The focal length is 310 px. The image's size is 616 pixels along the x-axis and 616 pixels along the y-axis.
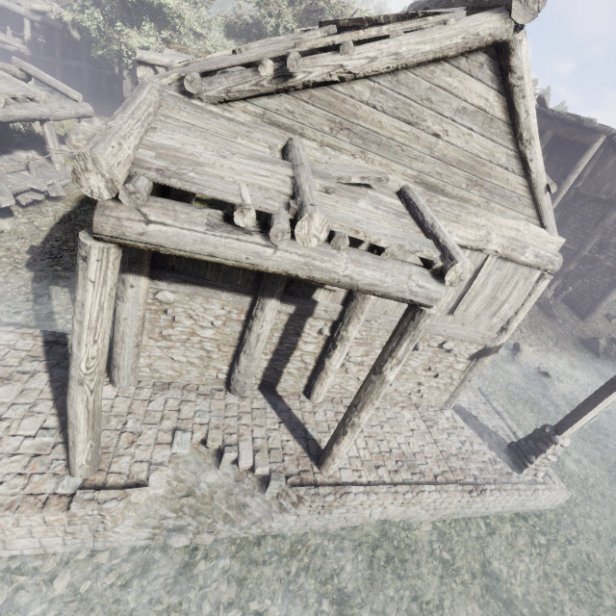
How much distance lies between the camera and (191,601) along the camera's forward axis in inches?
215

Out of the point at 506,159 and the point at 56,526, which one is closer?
the point at 56,526

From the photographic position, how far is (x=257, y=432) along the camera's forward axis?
23.5 ft

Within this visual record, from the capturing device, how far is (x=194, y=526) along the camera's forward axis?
20.5 ft

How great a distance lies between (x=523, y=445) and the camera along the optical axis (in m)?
9.08

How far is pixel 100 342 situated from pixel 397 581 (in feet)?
24.9

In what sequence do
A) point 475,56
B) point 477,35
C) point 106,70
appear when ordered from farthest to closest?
point 106,70 → point 475,56 → point 477,35

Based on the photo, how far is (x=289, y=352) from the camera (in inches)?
301

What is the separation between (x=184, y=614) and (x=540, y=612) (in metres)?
7.77

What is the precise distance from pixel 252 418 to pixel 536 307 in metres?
19.0

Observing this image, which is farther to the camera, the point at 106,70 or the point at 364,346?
the point at 106,70

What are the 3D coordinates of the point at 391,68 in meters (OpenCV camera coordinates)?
(1.23, -3.52, 4.54)

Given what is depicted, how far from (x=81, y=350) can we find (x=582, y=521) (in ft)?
44.8

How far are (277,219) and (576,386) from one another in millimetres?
17810

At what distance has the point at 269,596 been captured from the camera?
5840 mm

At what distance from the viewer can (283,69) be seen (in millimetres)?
4410

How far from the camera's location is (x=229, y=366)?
7562 millimetres

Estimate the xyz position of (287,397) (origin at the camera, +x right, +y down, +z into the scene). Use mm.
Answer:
(-562, 2416, 8359)

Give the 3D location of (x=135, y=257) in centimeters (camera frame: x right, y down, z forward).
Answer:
(-300, -88, 536)

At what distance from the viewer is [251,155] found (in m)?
4.25

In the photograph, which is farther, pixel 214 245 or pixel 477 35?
pixel 477 35

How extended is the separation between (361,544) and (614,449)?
12144 mm

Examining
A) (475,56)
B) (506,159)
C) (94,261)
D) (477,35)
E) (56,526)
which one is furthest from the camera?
(506,159)
